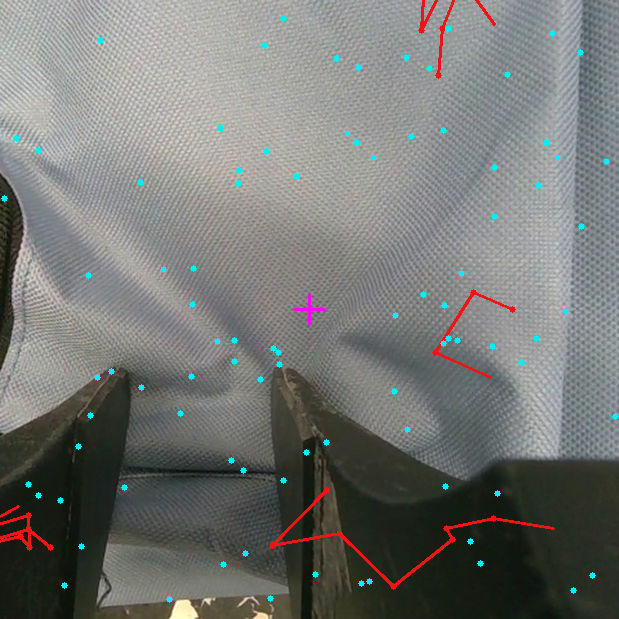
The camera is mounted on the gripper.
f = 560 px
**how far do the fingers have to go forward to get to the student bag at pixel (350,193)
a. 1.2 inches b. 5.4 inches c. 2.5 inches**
a

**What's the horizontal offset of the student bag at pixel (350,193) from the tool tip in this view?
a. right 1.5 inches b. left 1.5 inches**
a

